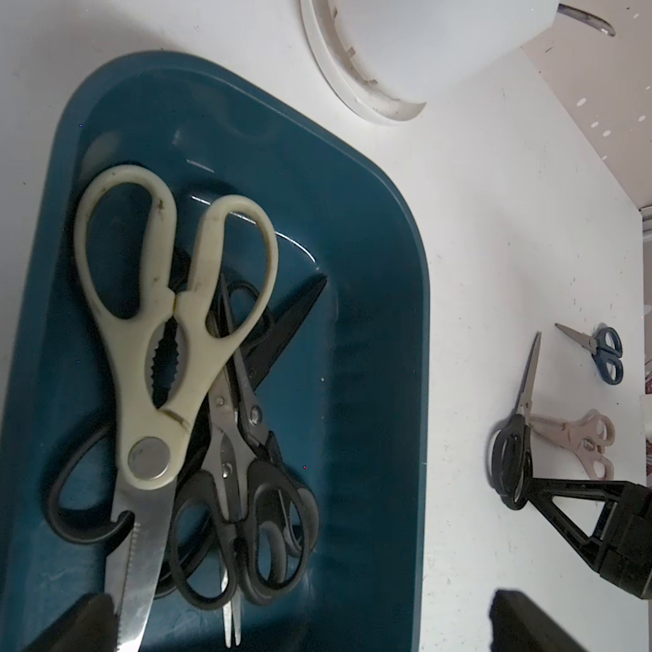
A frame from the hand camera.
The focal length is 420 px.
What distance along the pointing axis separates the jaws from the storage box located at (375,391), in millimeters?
About 131 mm.

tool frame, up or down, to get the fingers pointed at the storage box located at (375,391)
It's down in the gripper's frame.

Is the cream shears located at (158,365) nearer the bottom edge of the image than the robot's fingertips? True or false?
False.

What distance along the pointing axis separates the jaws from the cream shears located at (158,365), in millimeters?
About 99 mm.

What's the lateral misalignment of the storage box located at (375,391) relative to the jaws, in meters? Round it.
0.04 m right or so.

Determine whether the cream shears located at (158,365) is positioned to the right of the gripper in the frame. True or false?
False.

